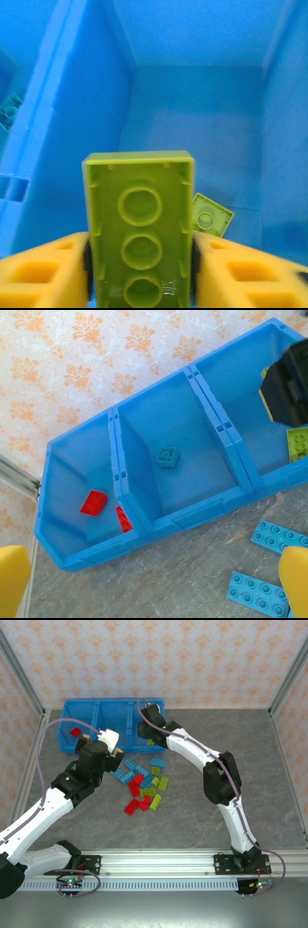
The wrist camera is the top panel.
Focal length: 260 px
Is the gap between the fingertips and the lime green brick at x=139, y=219 smaller than 2 inches?
Options: Yes | No
Answer: Yes
